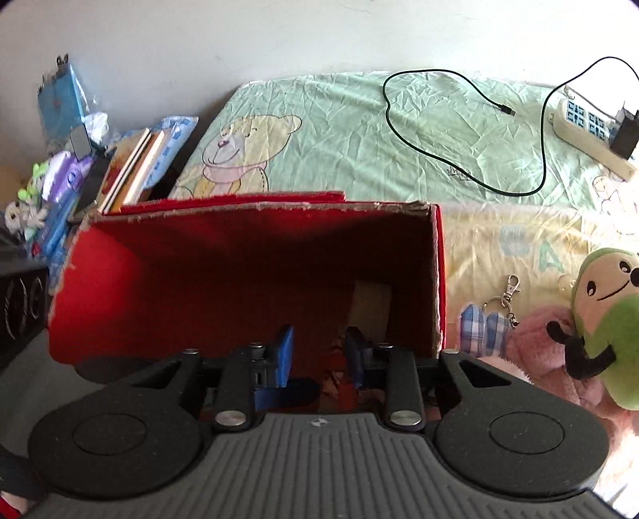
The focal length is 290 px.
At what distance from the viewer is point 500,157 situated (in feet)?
1.027

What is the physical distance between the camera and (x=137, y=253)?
0.755ft

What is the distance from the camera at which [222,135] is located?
1.424ft

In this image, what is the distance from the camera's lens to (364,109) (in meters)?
0.396

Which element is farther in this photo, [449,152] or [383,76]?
[383,76]

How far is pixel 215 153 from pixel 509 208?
401 mm

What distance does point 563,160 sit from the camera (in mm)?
293

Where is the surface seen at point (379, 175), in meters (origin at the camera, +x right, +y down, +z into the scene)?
(0.067, -0.095, 0.330)

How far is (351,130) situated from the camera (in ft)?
1.239

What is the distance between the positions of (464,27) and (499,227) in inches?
13.45

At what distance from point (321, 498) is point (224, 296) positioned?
249 millimetres

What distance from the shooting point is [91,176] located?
456 mm

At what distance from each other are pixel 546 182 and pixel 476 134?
114 mm

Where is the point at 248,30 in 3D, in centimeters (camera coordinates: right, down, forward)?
(-12.8, -40.5, 40.4)

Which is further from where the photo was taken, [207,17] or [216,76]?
[216,76]

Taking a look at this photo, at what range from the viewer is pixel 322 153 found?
365 mm

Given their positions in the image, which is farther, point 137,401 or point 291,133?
point 291,133
